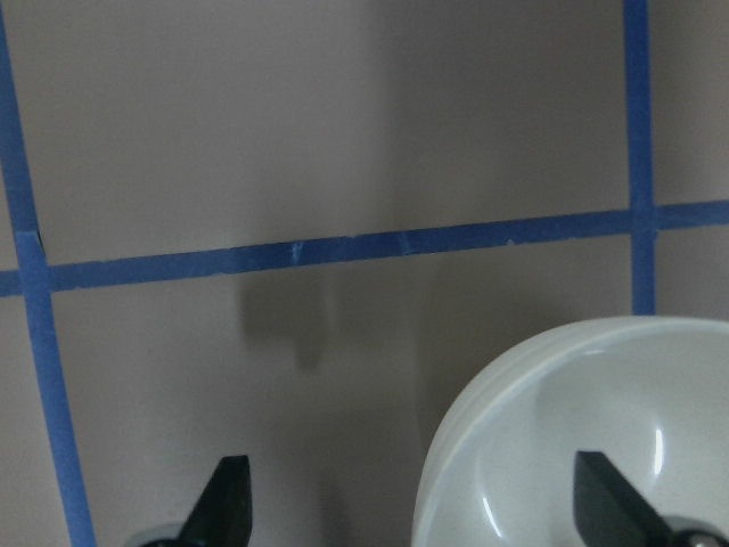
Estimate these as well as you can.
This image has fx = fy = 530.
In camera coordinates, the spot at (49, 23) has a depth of 19 cm.
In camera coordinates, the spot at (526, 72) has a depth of 20 cm.
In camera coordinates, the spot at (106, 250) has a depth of 20 cm.
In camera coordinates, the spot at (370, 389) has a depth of 21 cm.
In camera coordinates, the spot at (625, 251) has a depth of 21 cm.
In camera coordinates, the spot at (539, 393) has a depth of 21 cm.
